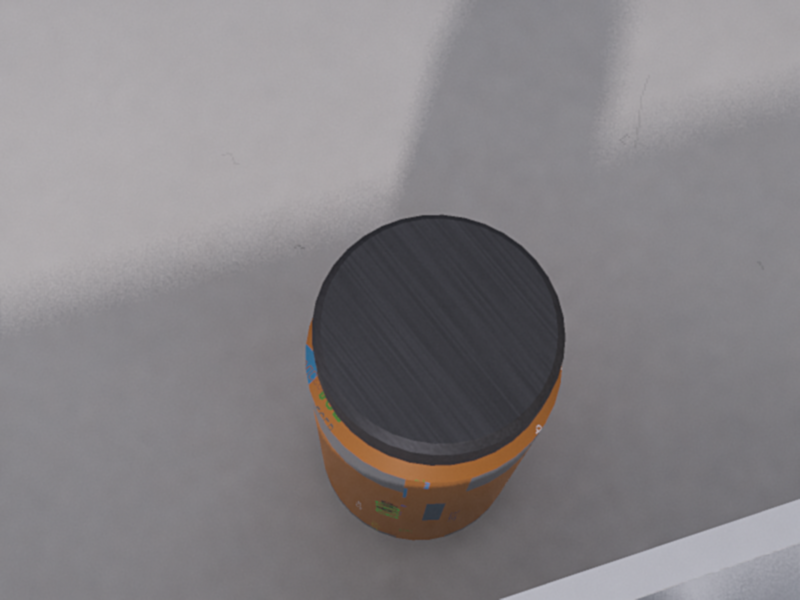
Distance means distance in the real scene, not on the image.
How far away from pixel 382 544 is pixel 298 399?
0.181 feet

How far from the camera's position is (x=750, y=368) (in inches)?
13.96

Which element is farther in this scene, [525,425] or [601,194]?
[601,194]

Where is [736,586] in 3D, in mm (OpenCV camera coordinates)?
(105, 90, 326)

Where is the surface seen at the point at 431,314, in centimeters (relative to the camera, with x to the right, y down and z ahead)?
(0.7, 0.3, 22.9)

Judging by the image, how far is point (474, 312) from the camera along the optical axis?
0.230m

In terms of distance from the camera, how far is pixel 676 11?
15.96 inches

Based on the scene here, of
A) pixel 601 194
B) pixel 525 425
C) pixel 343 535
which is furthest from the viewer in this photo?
pixel 601 194

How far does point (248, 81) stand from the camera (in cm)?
38.9

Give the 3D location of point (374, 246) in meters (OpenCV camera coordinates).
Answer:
(-0.006, -0.012, 0.235)

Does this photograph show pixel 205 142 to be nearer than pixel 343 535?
No

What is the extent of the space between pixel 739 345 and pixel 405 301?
6.78 inches

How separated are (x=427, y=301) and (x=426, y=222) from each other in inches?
0.76

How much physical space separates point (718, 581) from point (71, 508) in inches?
8.09

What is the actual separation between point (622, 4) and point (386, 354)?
23.8 centimetres

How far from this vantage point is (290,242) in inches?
14.43

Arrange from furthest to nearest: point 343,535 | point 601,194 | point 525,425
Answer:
point 601,194 → point 343,535 → point 525,425

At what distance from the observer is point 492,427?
0.725 ft

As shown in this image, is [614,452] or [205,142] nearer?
[614,452]

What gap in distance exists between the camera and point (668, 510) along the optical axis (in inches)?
13.26

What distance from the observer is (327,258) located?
1.197 feet

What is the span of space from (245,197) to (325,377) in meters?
0.161

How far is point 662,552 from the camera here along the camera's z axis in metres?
0.214
